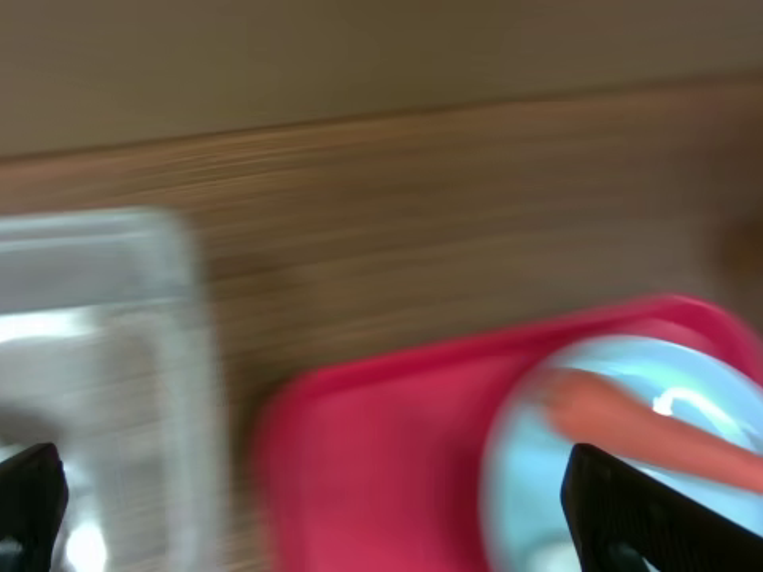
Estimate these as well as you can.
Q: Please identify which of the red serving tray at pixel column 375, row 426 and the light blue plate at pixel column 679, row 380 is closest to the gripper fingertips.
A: red serving tray
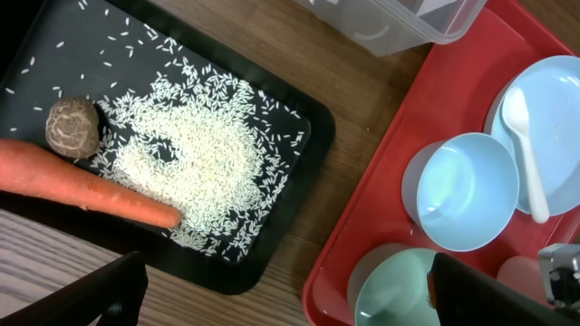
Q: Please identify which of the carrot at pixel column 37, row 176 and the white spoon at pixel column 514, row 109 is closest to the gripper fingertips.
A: carrot
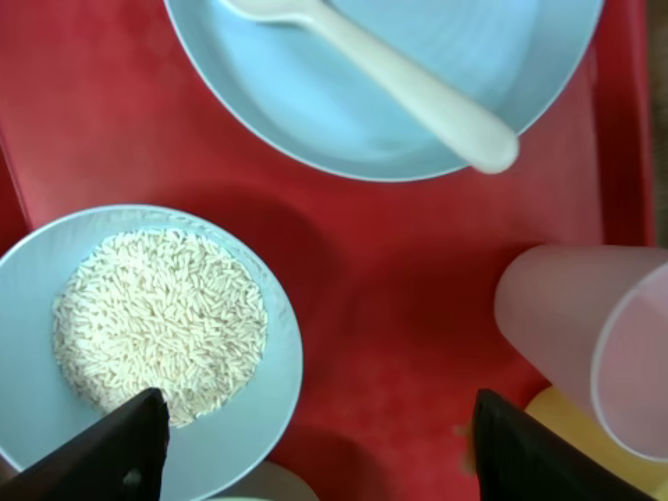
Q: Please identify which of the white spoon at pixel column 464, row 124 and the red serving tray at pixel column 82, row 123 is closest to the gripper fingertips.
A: white spoon
